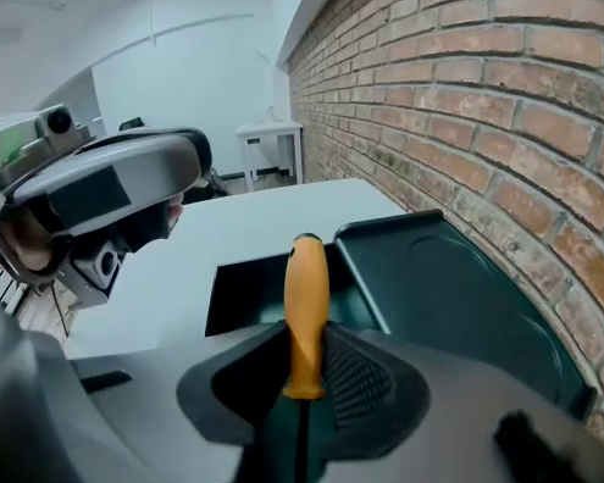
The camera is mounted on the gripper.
What's the distance from my viewpoint to the open dark container at (461, 288)?
=> 0.12 metres
quick q: point (198, 88) farther from cam than the screwdriver at (305, 288)? Reply YES or NO.
=> YES
I'd like the distance from the camera to point (223, 200).
=> 0.41 metres
Please report the distance between the lens and point (284, 110).
=> 1.97 metres
Estimate the extra distance from the camera to point (230, 89) compared with point (347, 64).
=> 1.20 metres
